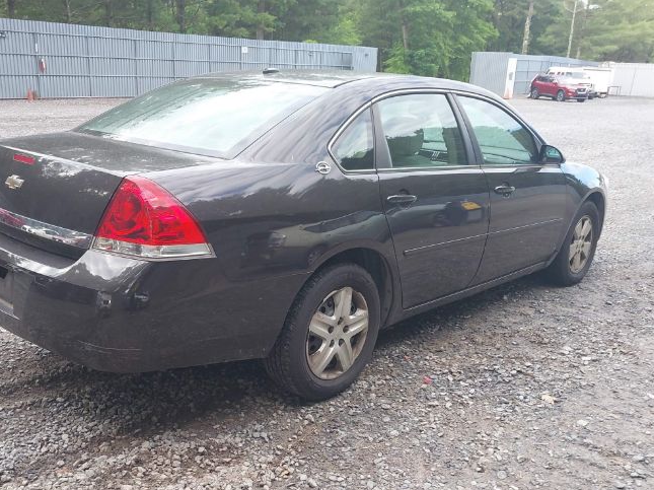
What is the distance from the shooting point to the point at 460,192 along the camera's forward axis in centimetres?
428

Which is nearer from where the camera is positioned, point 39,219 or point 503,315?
point 39,219

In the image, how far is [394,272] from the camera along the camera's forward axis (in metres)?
3.89

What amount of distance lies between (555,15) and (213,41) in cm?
5040

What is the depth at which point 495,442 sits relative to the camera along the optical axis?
3.39m

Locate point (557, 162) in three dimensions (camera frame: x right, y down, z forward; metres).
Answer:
(1.72, -0.61, 5.35)

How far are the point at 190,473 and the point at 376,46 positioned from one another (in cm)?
6041

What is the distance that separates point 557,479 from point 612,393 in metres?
1.11

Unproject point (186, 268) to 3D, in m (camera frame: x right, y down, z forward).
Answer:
(-0.59, 0.10, 2.88)

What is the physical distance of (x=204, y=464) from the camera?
302 centimetres

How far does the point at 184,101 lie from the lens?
403 centimetres

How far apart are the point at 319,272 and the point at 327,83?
116 cm

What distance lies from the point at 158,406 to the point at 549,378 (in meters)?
2.27

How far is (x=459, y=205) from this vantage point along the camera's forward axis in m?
4.27

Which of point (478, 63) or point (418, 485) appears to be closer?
point (418, 485)

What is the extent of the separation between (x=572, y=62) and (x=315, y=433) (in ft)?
189

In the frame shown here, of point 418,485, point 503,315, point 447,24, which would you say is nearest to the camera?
point 418,485

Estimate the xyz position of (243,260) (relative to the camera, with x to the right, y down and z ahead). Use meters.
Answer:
(-0.37, 0.07, 3.07)

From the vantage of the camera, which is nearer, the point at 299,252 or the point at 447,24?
the point at 299,252

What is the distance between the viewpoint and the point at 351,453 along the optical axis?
3.20 meters

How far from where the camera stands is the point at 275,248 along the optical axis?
10.4 ft

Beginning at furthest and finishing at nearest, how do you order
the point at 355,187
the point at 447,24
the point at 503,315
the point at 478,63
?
the point at 447,24, the point at 478,63, the point at 503,315, the point at 355,187

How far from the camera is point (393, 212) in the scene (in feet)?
12.5
